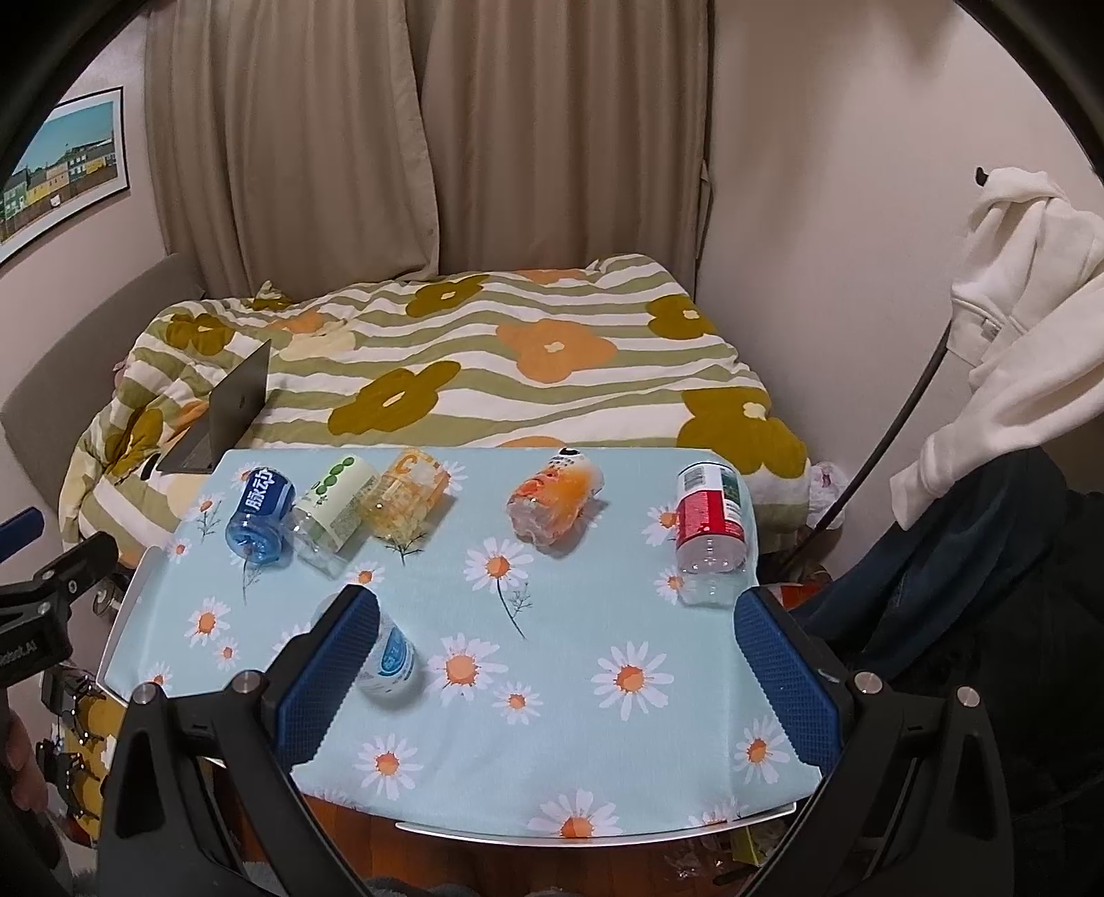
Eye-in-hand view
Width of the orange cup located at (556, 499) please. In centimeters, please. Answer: 6 centimeters
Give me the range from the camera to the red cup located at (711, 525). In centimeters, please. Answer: 34 centimeters
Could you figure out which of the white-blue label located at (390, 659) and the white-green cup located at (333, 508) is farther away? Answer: the white-green cup
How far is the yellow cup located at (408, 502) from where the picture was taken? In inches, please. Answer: 15 inches
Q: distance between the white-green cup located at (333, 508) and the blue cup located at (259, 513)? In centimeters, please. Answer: 9 centimeters
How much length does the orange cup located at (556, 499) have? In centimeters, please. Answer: 10 centimeters
